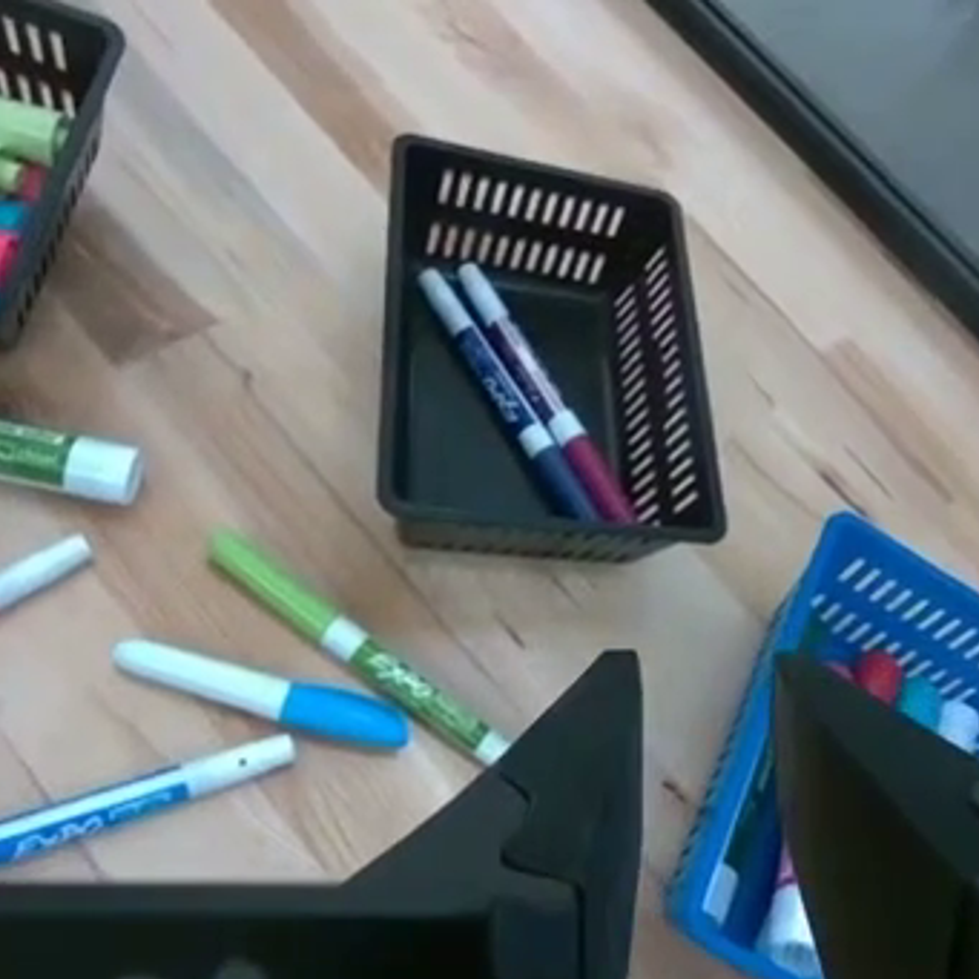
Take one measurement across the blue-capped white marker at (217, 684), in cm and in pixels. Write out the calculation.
Physical size: about 8.8 cm
Edge pixels: (114, 658), (409, 732)
Size in the image = sqrt((409 - 114)^2 + (732 - 658)^2) = 304 px
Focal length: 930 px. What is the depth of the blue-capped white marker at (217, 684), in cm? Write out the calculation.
Depth = focal length * physical size / size in the image = 930 * 8.8 / 304 = 26.9 cm
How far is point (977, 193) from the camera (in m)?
2.128
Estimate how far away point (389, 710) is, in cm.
28.8
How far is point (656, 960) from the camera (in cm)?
29.2
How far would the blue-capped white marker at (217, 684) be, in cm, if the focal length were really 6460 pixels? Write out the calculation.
Depth = focal length * physical size / size in the image = 6460 * 8.8 / 304 = 187.0 cm
